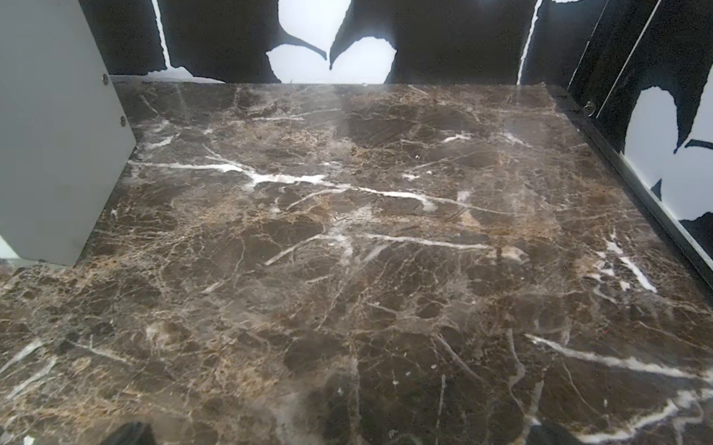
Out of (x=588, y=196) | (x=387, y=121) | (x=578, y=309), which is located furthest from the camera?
(x=387, y=121)

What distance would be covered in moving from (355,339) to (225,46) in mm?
337

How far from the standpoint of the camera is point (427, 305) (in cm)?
22.1

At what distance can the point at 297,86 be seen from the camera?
38.4cm

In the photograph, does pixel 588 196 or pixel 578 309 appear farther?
pixel 588 196

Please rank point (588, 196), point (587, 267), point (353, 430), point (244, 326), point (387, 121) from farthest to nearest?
1. point (387, 121)
2. point (588, 196)
3. point (587, 267)
4. point (244, 326)
5. point (353, 430)

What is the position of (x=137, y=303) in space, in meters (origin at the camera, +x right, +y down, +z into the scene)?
(-0.126, 0.044, 0.209)

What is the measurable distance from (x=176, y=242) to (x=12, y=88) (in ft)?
0.36

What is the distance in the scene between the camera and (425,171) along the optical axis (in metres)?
0.30

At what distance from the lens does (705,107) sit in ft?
1.07

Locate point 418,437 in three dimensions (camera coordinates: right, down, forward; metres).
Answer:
(0.028, 0.092, 0.173)

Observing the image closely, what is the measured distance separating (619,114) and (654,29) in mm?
74

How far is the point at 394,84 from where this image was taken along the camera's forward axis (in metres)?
0.40

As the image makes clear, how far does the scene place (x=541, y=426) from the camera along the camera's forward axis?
9.1 cm

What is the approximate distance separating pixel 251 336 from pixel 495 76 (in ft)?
1.22

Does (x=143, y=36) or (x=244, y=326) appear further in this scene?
(x=143, y=36)

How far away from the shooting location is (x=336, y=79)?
0.43m

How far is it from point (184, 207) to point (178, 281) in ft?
0.20

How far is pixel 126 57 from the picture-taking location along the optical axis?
0.40 m

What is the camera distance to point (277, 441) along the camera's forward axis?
168 millimetres

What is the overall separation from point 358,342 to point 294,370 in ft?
0.12

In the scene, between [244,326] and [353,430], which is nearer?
[353,430]

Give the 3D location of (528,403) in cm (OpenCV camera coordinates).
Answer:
(8.3, 8.2, 18.7)
